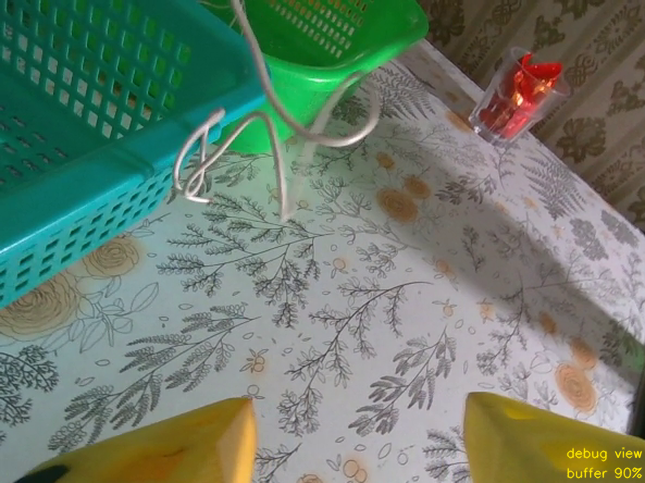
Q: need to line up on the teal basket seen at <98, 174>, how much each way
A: left by 7.9 cm, up by 4.0 cm
